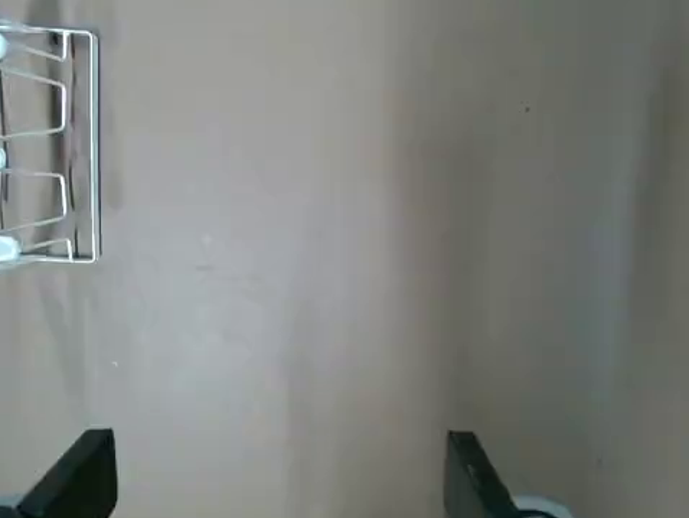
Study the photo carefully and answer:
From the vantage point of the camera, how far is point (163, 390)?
603mm

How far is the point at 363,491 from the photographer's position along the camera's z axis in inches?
24.84

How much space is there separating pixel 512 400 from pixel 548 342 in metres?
0.074

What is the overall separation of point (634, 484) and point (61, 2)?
0.791m

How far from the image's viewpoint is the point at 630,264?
1.944ft

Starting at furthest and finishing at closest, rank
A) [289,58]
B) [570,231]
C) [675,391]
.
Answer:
1. [675,391]
2. [570,231]
3. [289,58]

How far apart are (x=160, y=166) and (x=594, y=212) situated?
0.444 metres

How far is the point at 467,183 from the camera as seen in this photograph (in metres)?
0.571

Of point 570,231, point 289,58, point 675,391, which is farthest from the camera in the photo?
point 675,391

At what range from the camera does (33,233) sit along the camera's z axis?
1.859 feet

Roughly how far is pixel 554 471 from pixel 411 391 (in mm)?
187

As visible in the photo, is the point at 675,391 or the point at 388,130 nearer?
the point at 388,130

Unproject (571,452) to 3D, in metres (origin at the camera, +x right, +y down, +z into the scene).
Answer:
(0.250, 0.214, 0.630)

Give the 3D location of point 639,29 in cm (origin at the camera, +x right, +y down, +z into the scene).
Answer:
(28.3, -22.1, 54.9)

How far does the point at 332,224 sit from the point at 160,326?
21.4 centimetres

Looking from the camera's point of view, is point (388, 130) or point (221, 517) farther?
point (221, 517)

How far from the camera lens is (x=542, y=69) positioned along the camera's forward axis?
0.553 metres

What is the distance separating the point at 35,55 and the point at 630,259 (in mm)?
636

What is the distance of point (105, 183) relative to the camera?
22.05 inches

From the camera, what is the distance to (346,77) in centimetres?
54.8

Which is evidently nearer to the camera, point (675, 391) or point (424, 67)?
point (424, 67)

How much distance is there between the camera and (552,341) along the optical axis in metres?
0.606

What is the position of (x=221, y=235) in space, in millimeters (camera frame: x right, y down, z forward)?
(-128, -24, 574)
